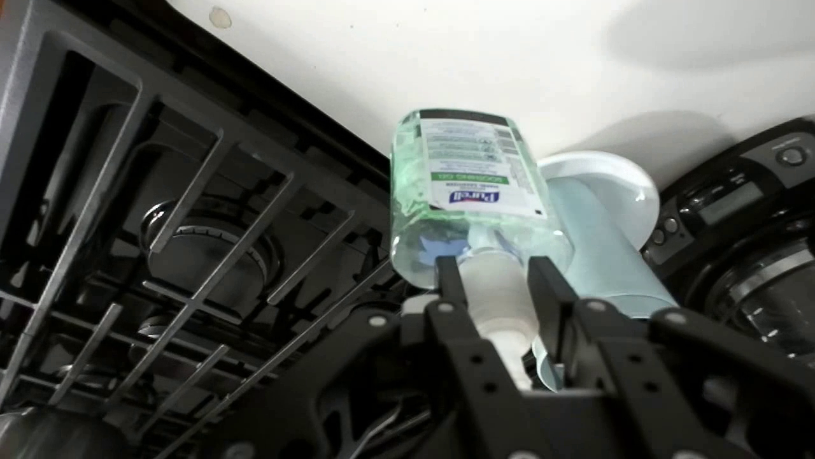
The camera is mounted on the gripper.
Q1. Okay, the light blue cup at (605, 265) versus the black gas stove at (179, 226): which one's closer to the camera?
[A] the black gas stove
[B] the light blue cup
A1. [B] the light blue cup

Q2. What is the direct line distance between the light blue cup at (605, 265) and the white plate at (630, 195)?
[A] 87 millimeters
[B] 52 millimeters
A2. [A] 87 millimeters

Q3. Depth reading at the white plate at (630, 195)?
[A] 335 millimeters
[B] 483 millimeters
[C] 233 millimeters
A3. [A] 335 millimeters

